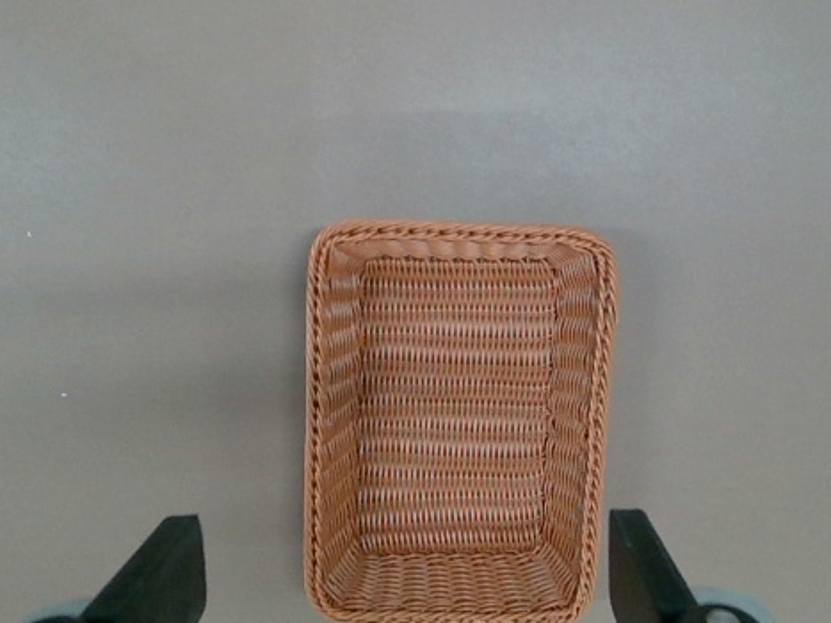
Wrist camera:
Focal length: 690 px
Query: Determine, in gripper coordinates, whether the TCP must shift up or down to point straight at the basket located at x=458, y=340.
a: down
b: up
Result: a
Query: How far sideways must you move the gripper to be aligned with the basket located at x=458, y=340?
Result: 20mm to the right
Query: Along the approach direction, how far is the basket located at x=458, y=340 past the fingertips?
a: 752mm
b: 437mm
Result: b
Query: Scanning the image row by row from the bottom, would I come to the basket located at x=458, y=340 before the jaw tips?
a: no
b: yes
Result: a
